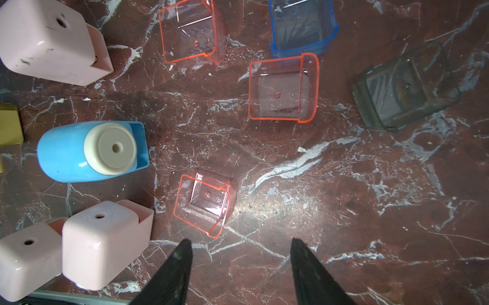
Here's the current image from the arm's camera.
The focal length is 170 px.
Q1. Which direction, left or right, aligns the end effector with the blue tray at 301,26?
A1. The blue tray at 301,26? right.

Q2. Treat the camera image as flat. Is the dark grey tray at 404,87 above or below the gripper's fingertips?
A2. The dark grey tray at 404,87 appears above the gripper's fingertips in the camera image.

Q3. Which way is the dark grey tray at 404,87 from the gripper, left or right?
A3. Pretty sure it's right.

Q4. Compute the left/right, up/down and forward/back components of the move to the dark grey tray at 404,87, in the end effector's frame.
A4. It's 6.0 in to the right, 2.6 in up and 4.2 in forward.

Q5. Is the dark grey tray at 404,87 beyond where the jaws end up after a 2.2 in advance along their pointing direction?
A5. yes

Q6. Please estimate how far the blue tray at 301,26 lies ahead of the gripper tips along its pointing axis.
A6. The blue tray at 301,26 is 5.7 in ahead.

